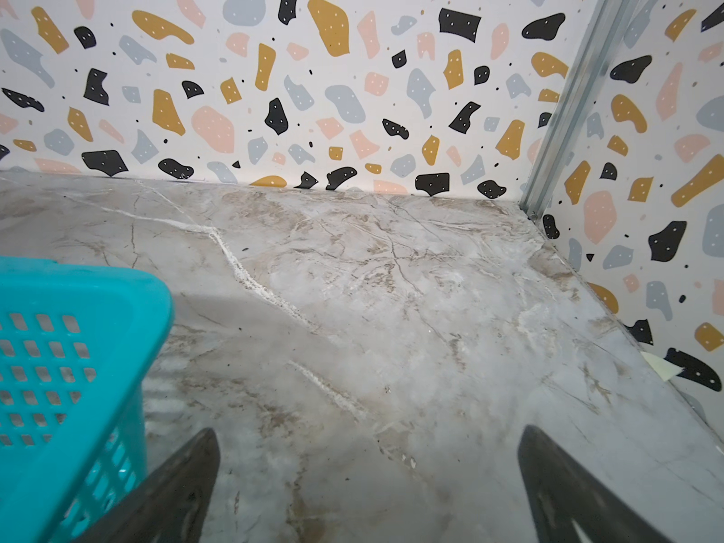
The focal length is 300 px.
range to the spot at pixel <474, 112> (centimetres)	43.1
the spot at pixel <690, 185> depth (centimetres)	28.7
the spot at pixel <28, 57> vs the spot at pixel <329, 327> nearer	spot at pixel <329, 327>
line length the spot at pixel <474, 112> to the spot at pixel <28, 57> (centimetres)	58.1
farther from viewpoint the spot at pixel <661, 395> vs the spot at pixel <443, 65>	spot at pixel <443, 65>
